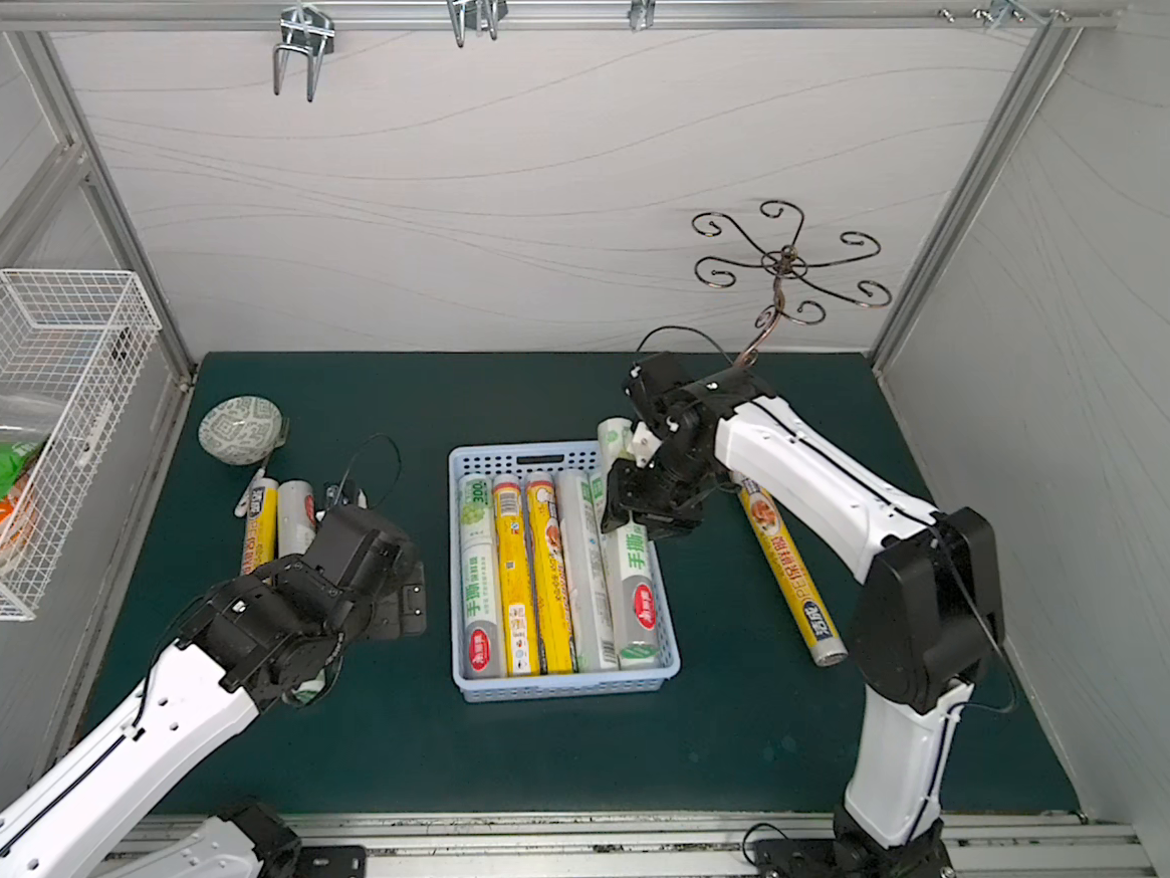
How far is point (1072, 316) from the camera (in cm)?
87.3
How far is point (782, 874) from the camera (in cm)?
75.0
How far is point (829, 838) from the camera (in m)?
0.773
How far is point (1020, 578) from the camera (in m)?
0.767
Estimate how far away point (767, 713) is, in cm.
87.5
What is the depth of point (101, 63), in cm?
87.7
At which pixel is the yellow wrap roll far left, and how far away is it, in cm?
(262, 496), 101.3 cm
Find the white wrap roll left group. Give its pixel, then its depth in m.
(577, 520), 0.981 m
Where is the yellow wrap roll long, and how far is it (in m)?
(513, 547), 0.963 m
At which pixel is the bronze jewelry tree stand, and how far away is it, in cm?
(783, 262), 90.4 cm
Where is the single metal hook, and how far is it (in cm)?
(641, 15), 79.7 cm
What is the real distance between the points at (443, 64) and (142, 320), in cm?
46.9
